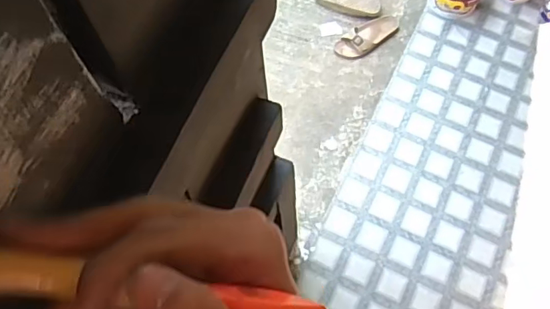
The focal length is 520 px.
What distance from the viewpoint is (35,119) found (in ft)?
1.01

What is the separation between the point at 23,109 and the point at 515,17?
1885 millimetres

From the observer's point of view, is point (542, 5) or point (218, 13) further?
point (542, 5)

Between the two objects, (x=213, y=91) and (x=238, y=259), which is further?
(x=213, y=91)

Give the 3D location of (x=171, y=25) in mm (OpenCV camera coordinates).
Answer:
(-77, -96, 394)

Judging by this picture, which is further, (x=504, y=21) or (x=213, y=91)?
(x=504, y=21)

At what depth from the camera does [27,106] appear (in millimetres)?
297

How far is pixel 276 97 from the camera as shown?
68.30 inches

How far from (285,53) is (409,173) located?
607 millimetres

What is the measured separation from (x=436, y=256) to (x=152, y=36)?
1.30m

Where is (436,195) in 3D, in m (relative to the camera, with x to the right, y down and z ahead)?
(0.495, 0.124, 1.570)

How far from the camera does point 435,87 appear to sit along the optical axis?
5.541 ft

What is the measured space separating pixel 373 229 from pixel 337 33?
28.01 inches

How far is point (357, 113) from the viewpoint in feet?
5.56

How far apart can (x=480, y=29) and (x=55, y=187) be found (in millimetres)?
1761

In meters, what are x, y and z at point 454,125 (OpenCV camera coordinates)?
(0.582, -0.095, 1.655)

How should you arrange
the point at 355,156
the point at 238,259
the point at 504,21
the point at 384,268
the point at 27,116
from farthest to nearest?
the point at 504,21
the point at 355,156
the point at 384,268
the point at 27,116
the point at 238,259

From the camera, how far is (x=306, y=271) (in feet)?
4.88

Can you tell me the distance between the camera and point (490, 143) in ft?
5.37

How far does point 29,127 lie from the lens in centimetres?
30.5

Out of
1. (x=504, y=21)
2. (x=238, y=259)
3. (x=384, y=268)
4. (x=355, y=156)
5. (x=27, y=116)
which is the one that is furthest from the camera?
(x=504, y=21)

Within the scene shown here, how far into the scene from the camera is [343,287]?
1.47 meters

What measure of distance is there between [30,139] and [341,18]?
65.70 inches
